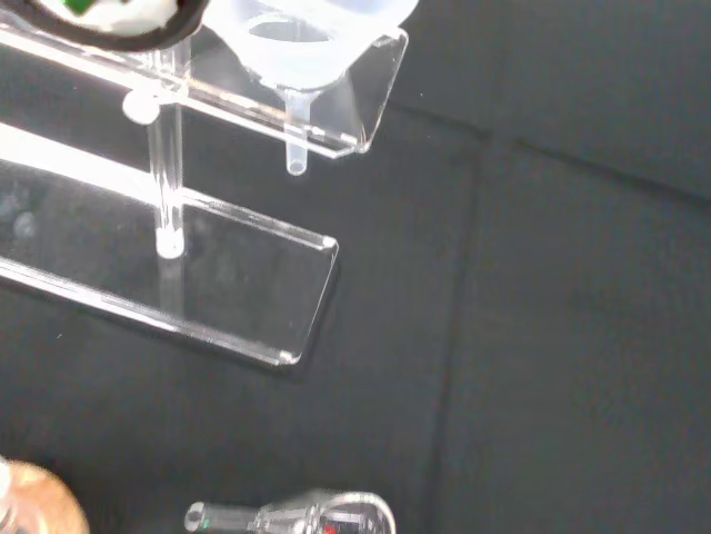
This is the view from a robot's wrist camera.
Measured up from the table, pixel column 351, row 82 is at 0.187 meters.
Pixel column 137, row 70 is 0.182 meters above the table.
